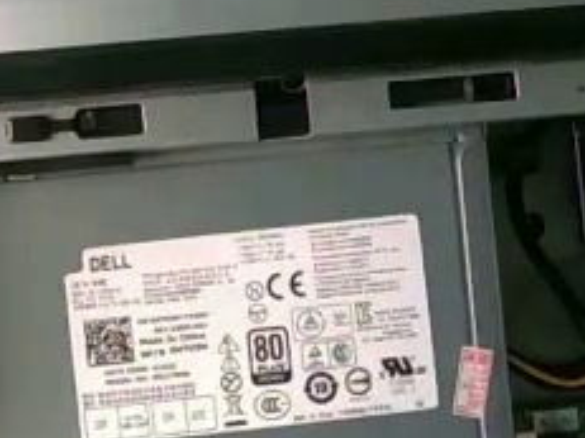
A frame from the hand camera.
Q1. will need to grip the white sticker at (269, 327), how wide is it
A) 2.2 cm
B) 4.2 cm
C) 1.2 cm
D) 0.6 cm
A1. B) 4.2 cm

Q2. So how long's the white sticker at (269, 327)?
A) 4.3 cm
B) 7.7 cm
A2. B) 7.7 cm

